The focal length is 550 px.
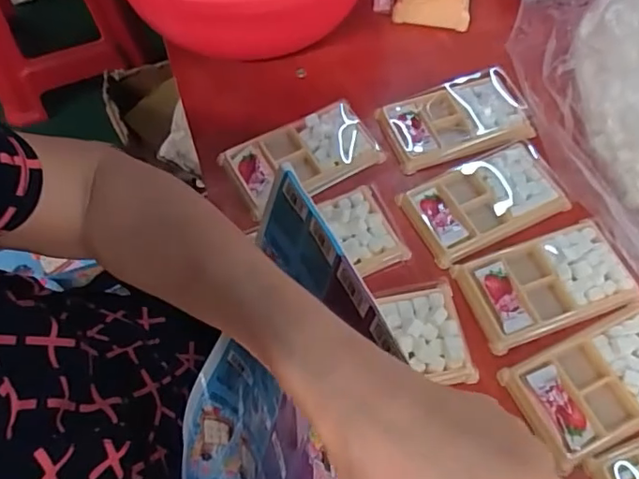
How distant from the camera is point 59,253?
0.324 meters

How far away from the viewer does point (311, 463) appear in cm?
33.1

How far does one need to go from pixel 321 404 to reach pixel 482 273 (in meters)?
0.299

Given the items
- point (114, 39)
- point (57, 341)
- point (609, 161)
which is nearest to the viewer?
point (57, 341)

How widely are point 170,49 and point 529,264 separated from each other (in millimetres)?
406

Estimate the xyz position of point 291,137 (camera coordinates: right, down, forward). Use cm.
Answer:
(-2.6, -9.6, 51.5)

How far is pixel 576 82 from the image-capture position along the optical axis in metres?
0.500

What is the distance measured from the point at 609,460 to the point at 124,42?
1301mm

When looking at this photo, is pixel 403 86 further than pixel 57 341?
Yes

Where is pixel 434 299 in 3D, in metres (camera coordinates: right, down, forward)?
(0.092, 0.049, 0.441)

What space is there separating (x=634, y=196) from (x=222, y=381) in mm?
392

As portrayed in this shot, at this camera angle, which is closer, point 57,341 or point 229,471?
point 57,341

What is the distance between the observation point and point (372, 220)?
47.2 cm

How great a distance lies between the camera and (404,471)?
175 millimetres

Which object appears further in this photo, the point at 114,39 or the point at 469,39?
the point at 114,39

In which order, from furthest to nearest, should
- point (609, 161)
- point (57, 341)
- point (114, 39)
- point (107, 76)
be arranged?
point (114, 39), point (107, 76), point (609, 161), point (57, 341)

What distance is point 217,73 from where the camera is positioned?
568 mm

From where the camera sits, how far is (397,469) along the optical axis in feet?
0.575

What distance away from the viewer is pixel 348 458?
0.182 m

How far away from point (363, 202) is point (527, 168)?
0.154 meters

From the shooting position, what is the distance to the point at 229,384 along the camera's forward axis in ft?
1.509

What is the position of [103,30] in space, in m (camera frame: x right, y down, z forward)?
(-0.512, -0.496, 1.300)

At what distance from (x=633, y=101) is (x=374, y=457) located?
43.9cm
